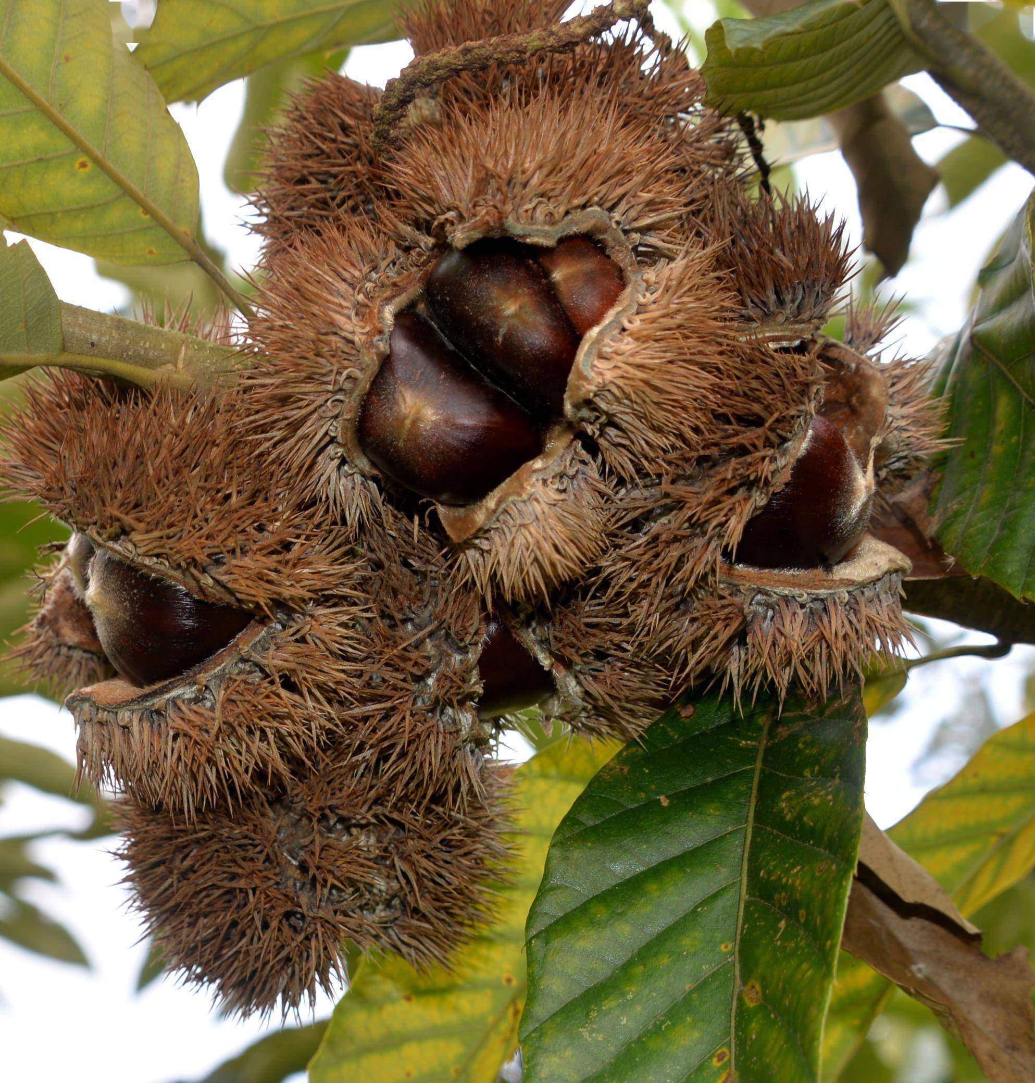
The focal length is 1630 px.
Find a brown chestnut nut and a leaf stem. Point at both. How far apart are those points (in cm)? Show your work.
Brown chestnut nut: at (440, 420), depth ≈ 25.0 cm
Leaf stem: at (962, 653), depth ≈ 34.4 cm
Difference across the image ≈ 11.4 cm
Depth difference = 34.4 - 25.0 = 9.4 cm
Straight-line distance = sqrt(difference across the image^2 + depth difference^2) = sqrt(11.4^2 + 9.4^2) = 14.8 cm
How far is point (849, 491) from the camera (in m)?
0.266
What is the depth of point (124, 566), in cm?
26.3
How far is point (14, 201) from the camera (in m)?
0.299
